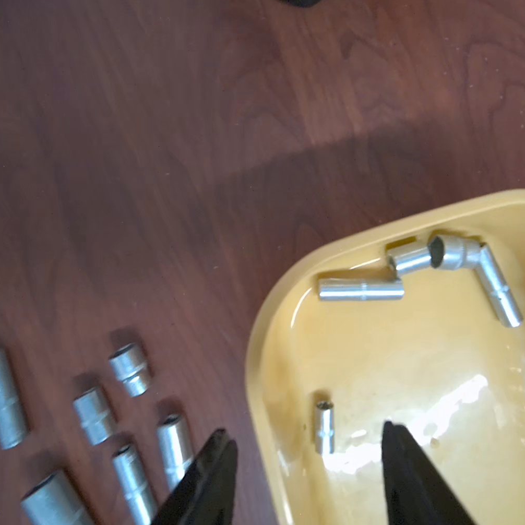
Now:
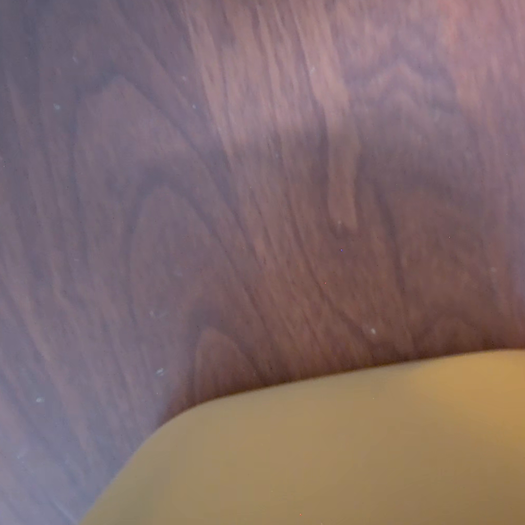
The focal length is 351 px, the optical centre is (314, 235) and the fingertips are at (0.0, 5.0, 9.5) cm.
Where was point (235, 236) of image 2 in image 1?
[316, 180]
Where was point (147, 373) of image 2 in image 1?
[272, 248]
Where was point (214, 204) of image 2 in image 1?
[307, 166]
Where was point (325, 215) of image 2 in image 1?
[355, 168]
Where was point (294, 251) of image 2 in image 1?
[342, 185]
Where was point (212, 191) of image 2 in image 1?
[306, 161]
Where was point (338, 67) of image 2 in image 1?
[358, 106]
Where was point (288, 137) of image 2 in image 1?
[338, 135]
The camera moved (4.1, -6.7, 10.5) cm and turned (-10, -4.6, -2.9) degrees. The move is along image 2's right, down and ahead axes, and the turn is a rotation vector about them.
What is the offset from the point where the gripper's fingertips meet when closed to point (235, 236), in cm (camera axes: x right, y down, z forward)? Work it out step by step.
In image 1: (316, 180)
Lens distortion: small
Without the rotation = (316, 180) rotated by (10, 4.6, 2.9) degrees = (350, 115)
Parallax in y = 115 - 236 = -121 px
Pixels from centre = 115 - 235 = -120 px
Depth = (focal length * move down - pixels from centre * move ahead) / parallax = (351 * (-6.7) - (-120) * 10.5) / (-121) = (-2351.7 - (-1260)) / (-121) = -1091.7 / (-121) = 9.0 cm
Right of the camera = (x - centre x) * depth / focal length = (235 - 314) * 9.0 / 351 = -2.0 cm
Down from the camera = (y - centre y) * depth / focal length = (236 - 235) * 9.0 / 351 = 0.0 cm
From the fingertips = (right, down, depth) - fingertips = (-2.0, 0.0, 9.0) - (0.0, 5.0, 9.5) = (-2.0, -5.0, -0.5) cm
Would the fingertips close on that exact spot? no
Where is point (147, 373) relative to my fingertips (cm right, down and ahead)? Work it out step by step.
In image 1: (272, 248)
Lens distortion: small
Without the rotation = (272, 248) rotated by (10, 4.6, 2.9) degrees = (301, 185)
Parallax in y = 185 - 373 = -188 px
Pixels from centre = 185 - 235 = -50 px
Depth = (focal length * move down - pixels from centre * move ahead) / parallax = (351 * (-6.7) - (-50) * 10.5) / (-188) = (-2351.7 - (-525)) / (-188) = -1826.7 / (-188) = 9.7 cm
Right of the camera ~ -4.6 cm
Down from the camera ~ 3.6 cm
From the fingertips = (right, down, depth) - fingertips = (-4.6, 3.6, 9.7) - (0.0, 5.0, 9.5) = (-4.6, -1.4, 0.2) cm
Would the fingertips close on that exact spot? maybe
